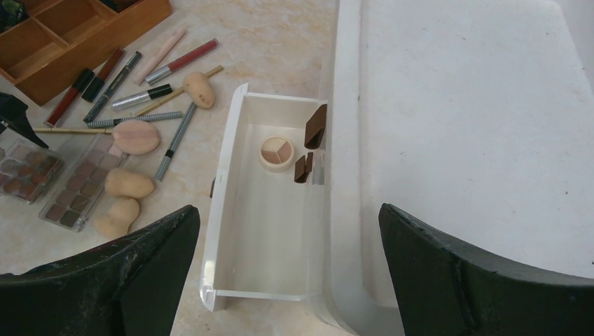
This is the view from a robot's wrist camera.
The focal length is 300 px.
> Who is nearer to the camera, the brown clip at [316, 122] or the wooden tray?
the brown clip
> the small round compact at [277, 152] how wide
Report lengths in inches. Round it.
2 inches
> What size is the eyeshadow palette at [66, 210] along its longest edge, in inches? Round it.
5 inches
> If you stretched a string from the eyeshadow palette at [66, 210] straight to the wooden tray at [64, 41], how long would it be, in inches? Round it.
10 inches
